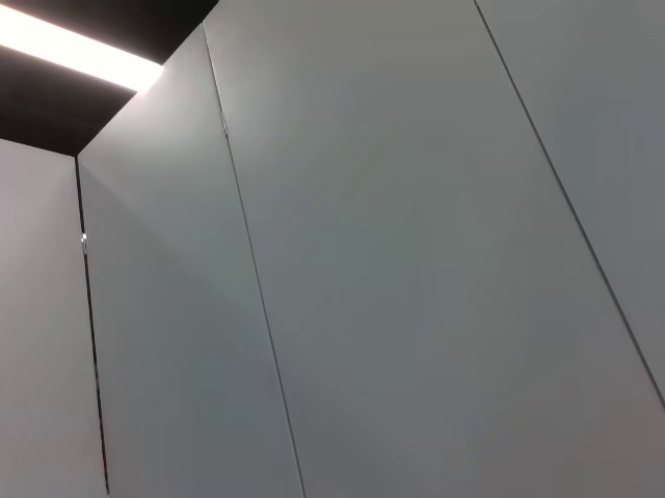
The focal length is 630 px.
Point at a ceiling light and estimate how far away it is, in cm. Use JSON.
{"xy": [28, 35], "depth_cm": 210.6}
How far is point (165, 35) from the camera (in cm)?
277.0
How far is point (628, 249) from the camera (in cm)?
51.5
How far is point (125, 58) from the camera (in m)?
2.305
